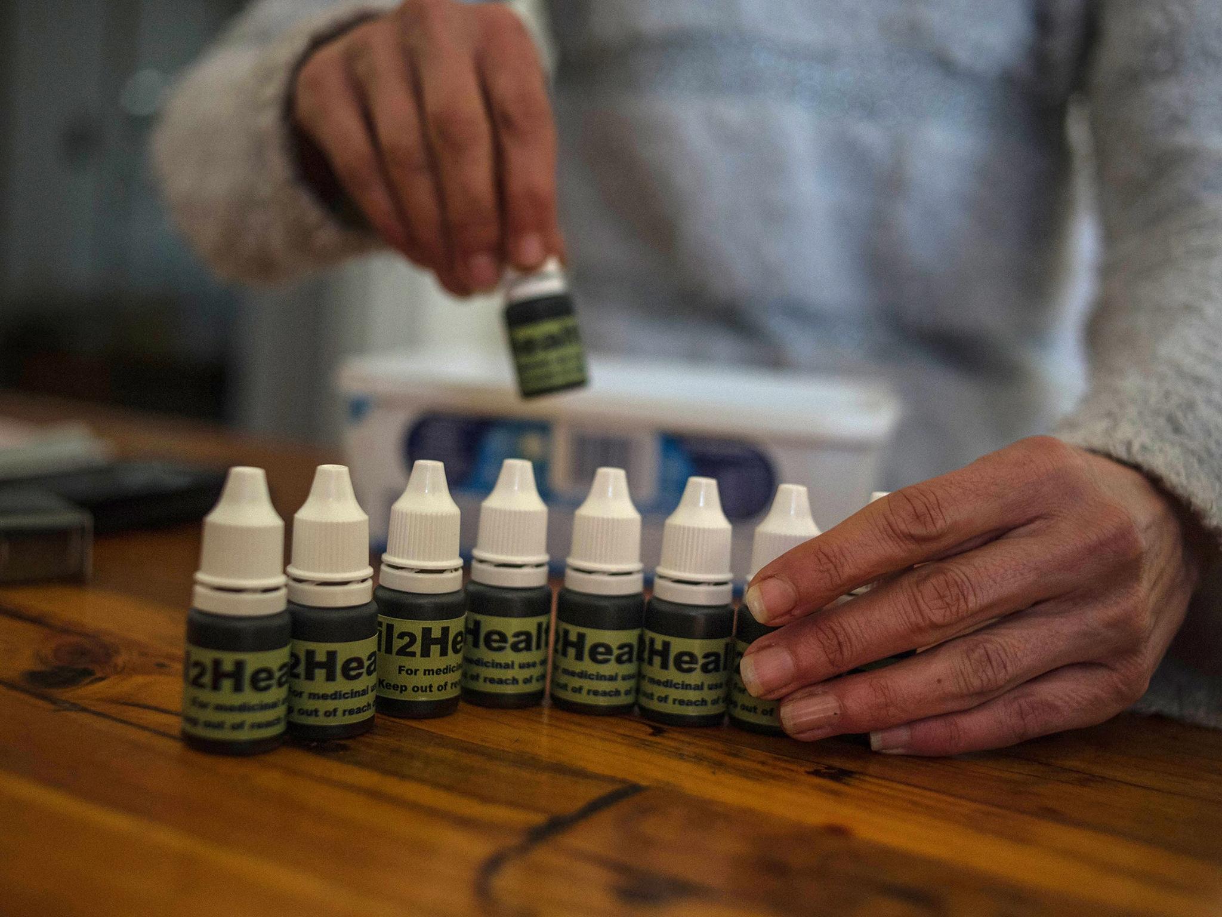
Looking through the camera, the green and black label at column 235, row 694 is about 13.2 in away.
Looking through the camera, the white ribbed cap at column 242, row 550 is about 13.1 in away.
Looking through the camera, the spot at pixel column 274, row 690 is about 13.3 in away.
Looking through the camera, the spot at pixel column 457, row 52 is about 19.1 in away.
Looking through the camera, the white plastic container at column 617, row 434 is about 20.8 in away.
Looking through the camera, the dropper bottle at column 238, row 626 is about 13.1 in away.
